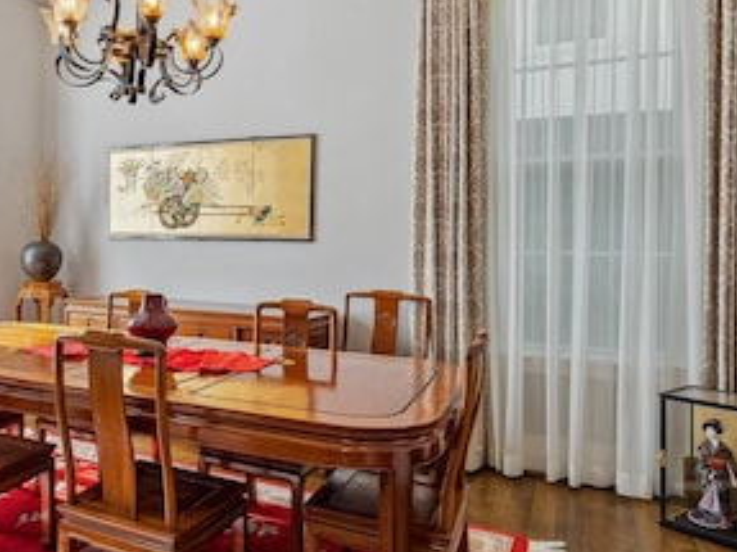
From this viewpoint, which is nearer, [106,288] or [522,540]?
[522,540]

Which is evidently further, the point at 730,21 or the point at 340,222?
the point at 340,222

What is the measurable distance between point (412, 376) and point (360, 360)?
1.14ft

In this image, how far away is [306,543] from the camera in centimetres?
223

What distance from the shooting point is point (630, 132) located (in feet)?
12.4

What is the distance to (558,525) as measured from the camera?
3453 mm

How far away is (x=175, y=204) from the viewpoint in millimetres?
4737

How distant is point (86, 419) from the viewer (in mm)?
2163

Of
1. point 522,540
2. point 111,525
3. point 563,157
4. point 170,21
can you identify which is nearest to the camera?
point 111,525

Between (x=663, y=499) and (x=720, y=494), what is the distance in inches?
8.3

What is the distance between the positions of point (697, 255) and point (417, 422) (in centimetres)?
230

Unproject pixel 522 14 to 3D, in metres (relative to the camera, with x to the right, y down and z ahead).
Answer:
(0.77, -1.40, 3.95)

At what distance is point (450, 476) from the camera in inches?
86.0

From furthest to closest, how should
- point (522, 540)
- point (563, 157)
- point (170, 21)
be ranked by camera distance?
point (170, 21) → point (563, 157) → point (522, 540)

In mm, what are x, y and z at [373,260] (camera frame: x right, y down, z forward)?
(-8, -101, 4340)

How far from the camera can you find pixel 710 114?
3661 millimetres

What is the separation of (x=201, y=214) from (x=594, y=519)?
2827 millimetres

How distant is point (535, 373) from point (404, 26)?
208cm

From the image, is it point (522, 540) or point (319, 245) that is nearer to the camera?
point (522, 540)

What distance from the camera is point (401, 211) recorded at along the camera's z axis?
4267 millimetres

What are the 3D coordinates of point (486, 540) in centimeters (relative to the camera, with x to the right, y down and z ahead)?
(45, 109, 319)

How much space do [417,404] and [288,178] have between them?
2.55 metres

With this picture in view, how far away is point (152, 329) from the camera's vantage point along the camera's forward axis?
256 cm
